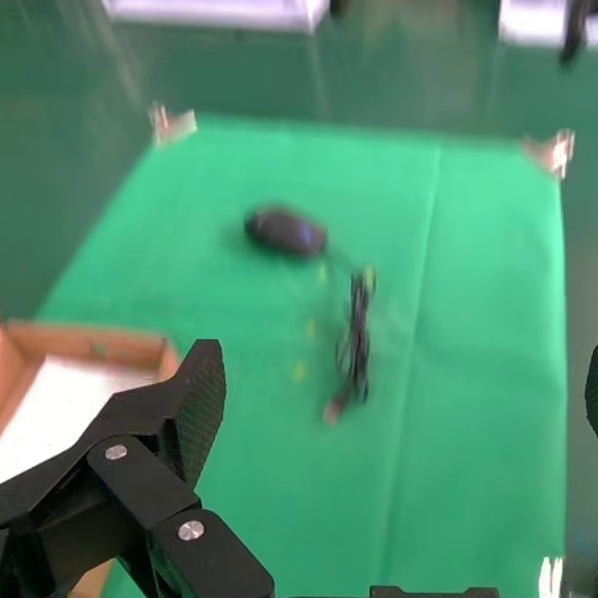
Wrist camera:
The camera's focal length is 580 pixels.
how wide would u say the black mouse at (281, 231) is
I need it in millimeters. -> ~51 mm.
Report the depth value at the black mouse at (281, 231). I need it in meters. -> ~0.66 m.
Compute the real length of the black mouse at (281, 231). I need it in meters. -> ~0.10 m.
